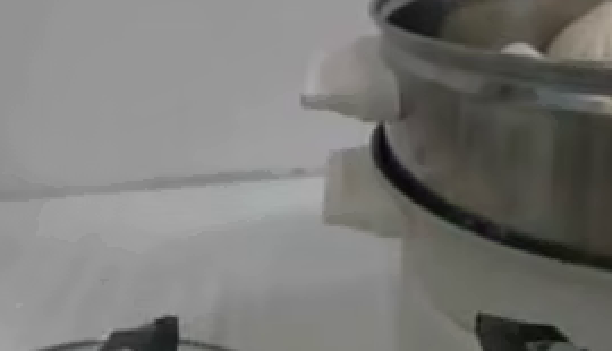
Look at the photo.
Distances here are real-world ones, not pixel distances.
Query: Based on this photo, what's the distance between the point at column 191, row 80 and the point at column 3, row 311? No need to be exact. Spell it out.
Result: twenty-seven centimetres
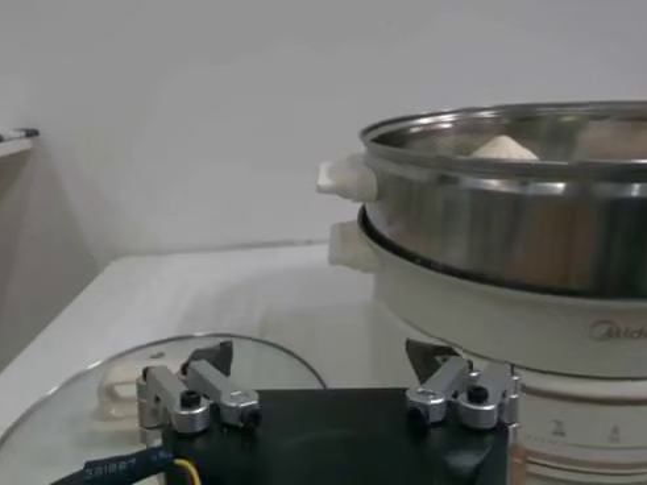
Query: Based on this photo, what's the distance between the point at column 280, row 227 and the point at column 639, row 364? No need to be exact. Spell it out.
Result: fifty-three centimetres
